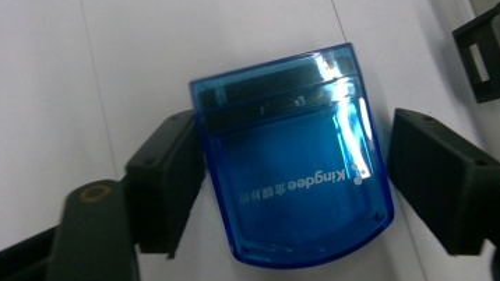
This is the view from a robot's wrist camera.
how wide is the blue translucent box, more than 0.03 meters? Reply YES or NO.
YES.
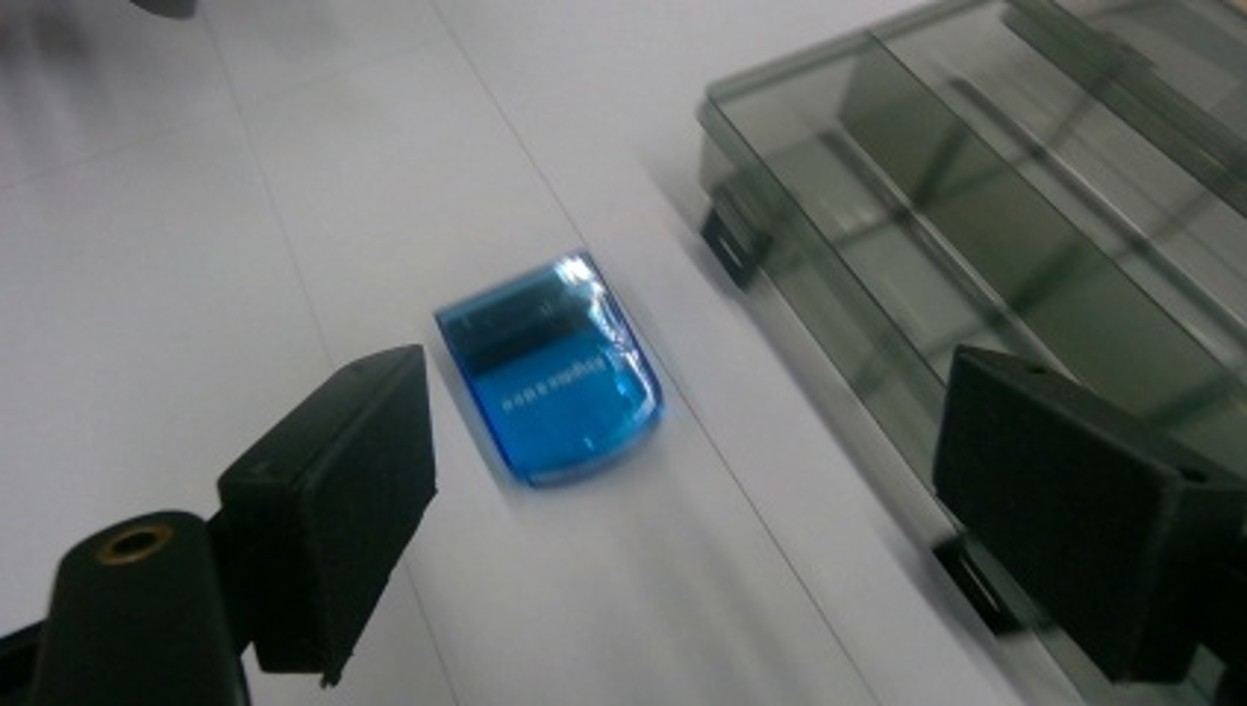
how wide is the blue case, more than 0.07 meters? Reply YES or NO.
NO.
